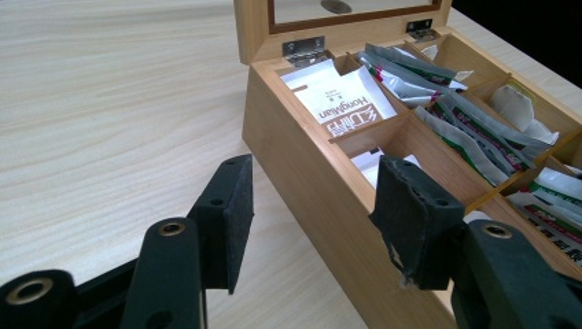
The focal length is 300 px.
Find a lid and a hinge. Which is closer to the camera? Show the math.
Lid: pixel (275, 22), depth ≈ 19.9 cm
Hinge: pixel (304, 51), depth ≈ 21.9 cm
Comparison: 19.9 < 21.9
Answer: lid
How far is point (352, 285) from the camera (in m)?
0.180
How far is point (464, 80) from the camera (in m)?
0.293
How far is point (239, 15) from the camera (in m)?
0.187
